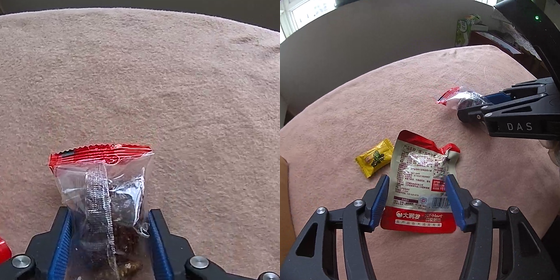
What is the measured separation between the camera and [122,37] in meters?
0.189

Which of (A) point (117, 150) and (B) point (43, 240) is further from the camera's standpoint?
(A) point (117, 150)

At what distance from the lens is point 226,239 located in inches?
4.64

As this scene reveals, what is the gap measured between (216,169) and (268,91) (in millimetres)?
77

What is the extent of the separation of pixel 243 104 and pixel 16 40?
0.199 m

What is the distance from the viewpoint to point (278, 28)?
59.2 cm

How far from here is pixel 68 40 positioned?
19.1 centimetres

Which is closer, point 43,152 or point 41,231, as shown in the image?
point 41,231

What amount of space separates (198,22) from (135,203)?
170 mm

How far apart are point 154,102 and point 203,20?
104mm

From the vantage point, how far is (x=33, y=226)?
122 mm

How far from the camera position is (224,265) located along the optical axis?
0.111 metres

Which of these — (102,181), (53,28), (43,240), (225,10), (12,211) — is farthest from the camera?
(225,10)

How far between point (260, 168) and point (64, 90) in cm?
13.8

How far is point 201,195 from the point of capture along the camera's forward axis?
0.427 ft

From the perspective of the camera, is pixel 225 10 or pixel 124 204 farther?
pixel 225 10

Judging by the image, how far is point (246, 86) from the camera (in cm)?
16.3

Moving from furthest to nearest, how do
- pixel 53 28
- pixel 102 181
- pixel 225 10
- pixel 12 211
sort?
pixel 225 10
pixel 53 28
pixel 12 211
pixel 102 181

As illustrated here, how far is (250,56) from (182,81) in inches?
2.67

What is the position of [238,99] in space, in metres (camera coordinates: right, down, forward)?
(0.067, -0.028, 0.158)

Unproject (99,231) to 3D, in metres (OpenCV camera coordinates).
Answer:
(-0.016, 0.036, 0.092)

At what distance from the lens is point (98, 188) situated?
0.100 metres

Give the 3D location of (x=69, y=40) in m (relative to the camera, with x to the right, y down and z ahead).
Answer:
(-0.057, -0.084, 0.190)
